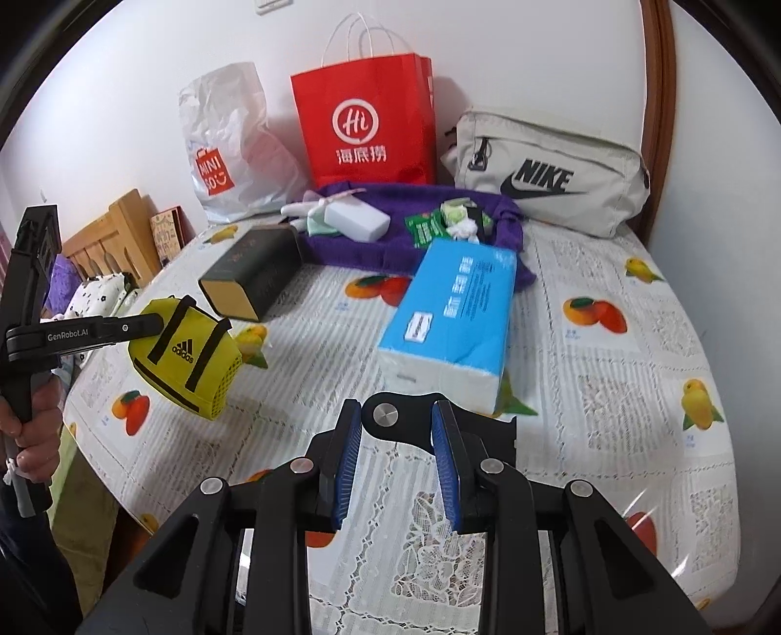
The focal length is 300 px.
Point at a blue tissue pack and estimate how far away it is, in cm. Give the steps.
Position in the image: (443, 342)
Opposite edges: (396, 310), (507, 334)
Size in the image = √((507 - 396)² + (334 - 310)²) = 114 px
Real size ≈ 8.4 cm
Distance from the camera = focal length × real size / size in the image = 300 × 8.4 / 114 = 22.1 cm
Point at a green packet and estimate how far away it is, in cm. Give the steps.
Position in the image: (427, 225)
Opposite edges: (411, 234), (443, 222)
Size in the image = √((443 - 411)² + (234 - 222)²) = 34 px
Real size ≈ 4.8 cm
Distance from the camera = focal length × real size / size in the image = 300 × 4.8 / 34 = 42.4 cm
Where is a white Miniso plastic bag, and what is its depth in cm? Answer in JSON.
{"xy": [245, 173], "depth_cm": 44.0}
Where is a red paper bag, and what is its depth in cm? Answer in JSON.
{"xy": [364, 113], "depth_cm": 40.4}
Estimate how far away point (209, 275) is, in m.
0.292
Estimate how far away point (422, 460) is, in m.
0.199
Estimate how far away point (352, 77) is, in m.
0.358
